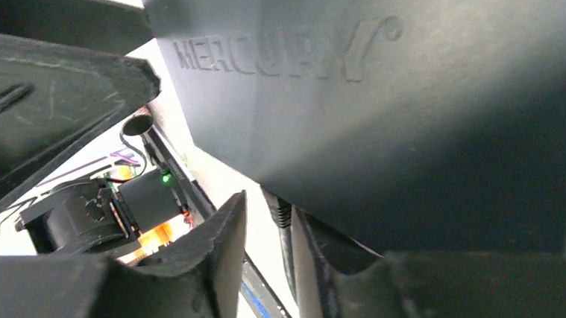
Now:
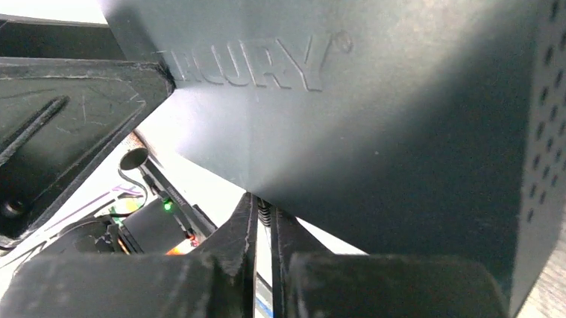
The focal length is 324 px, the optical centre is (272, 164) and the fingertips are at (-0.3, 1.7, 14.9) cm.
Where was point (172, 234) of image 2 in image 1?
[166, 207]
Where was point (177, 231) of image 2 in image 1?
[172, 204]
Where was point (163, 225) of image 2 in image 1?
[158, 197]
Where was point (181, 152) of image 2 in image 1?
[189, 128]
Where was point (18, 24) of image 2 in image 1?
out of view
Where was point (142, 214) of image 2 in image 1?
[137, 183]
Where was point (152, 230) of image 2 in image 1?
[145, 200]
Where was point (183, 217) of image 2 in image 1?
[181, 191]
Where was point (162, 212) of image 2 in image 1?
[158, 184]
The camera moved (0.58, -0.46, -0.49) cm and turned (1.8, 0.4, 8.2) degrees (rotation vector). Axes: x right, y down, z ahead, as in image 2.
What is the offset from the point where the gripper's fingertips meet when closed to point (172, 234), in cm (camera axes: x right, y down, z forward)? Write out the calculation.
In image 1: (166, 207)
Lens distortion: small
Without the rotation = (166, 207) rotated by (-1.8, -0.4, -8.2) degrees = (171, 232)
Disparity in y = 232 - 234 = -2 px, too small to triangulate
Depth: about 37.0 cm
Right of the camera = (x - centre x) * depth / focal length = (172 - 272) * 37.0 / 324 = -11.4 cm
Down from the camera = (y - centre y) * depth / focal length = (234 - 164) * 37.0 / 324 = 8.0 cm
Offset = (right, down, depth) - fingertips = (-11.4, 8.0, 37.0) - (-0.3, 1.7, 14.9) = (-11.1, 6.3, 22.1) cm
Is that point where the fingertips would close? no
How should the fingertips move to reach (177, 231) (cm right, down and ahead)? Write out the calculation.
In image 1: (172, 204)
Lens distortion: small
Without the rotation = (172, 204) rotated by (-1.8, -0.4, -8.2) degrees = (177, 229)
Disparity in y = 229 - 231 = -2 px, too small to triangulate
Depth: about 37.3 cm
Right of the camera: about -11.1 cm
Down from the camera: about 7.8 cm
Offset = (right, down, depth) - fingertips = (-11.1, 7.8, 37.3) - (-0.3, 1.7, 14.9) = (-10.8, 6.1, 22.4) cm
Is that point where the fingertips would close? no
